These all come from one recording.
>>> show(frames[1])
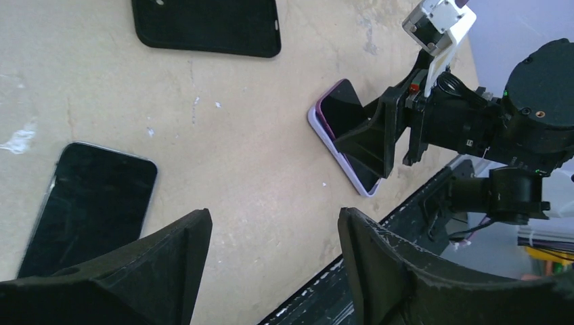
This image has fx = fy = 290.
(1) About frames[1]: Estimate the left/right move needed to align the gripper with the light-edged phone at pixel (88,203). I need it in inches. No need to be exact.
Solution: 6 in left
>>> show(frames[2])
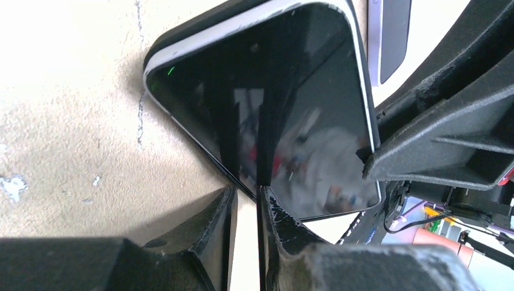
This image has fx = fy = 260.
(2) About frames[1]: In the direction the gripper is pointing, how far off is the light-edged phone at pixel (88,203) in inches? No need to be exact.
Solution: 2 in
